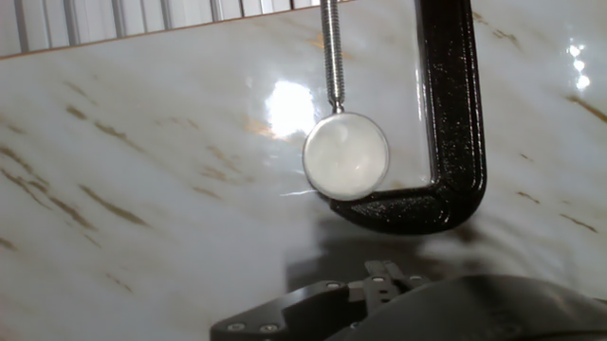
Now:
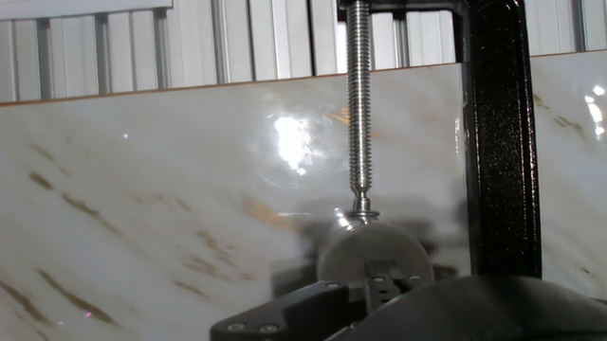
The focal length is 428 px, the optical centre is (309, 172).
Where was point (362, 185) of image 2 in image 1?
[337, 95]
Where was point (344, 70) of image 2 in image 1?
[317, 2]
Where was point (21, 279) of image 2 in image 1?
[66, 193]
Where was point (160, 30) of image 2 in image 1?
out of view
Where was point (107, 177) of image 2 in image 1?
[129, 106]
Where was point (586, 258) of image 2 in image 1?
[525, 146]
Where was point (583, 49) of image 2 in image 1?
out of view
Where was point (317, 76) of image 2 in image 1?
[295, 9]
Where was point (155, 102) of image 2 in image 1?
[163, 41]
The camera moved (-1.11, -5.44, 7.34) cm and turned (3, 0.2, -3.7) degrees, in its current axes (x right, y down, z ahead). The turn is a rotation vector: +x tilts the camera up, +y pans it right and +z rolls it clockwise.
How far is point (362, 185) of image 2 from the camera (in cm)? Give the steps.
Match in image 1: (337, 95)
Lens distortion: small
Without the rotation = (337, 95) rotated by (-3, -0.2, 3.7) degrees = (339, 120)
Parallax in y = 120 - 185 = -65 px
Pixels from centre = 120 - 172 = -52 px
Depth = (focal length * move down - pixels from centre * move ahead) / parallax = (428 * (-5.44) - (-52) * 7.34) / (-65) = (-2328.32 - (-381.68)) / (-65) = -1946.64 / (-65) = 29.9 cm
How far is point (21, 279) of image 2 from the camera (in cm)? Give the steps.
Match in image 1: (66, 193)
Lens distortion: small
Without the rotation = (66, 193) rotated by (-3, -0.2, 3.7) degrees = (62, 200)
Parallax in y = 200 - 279 = -79 px
Pixels from centre = 200 - 172 = 28 px
Depth = (focal length * move down - pixels from centre * move ahead) / parallax = (428 * (-5.44) - 28 * 7.34) / (-79) = (-2328.32 - 205.52) / (-79) = -2533.84 / (-79) = 32.1 cm
